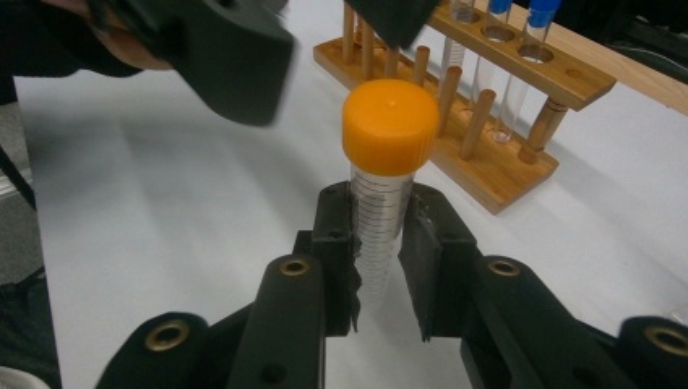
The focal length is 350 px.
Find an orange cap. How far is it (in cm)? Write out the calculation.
Position in the image: (390, 112)
Opposite edges: (391, 80), (391, 175)
Size in the image = 175 - 80 = 95 px
True size ≈ 1.8 cm
Distance from the camera = focal length · true size / size in the image = 350 · 1.8 / 95 = 6.6 cm
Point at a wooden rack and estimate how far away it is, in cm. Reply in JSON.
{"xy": [497, 170], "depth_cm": 25.3}
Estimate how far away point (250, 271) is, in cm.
21.9
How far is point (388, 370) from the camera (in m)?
0.184
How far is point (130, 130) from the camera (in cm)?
29.7
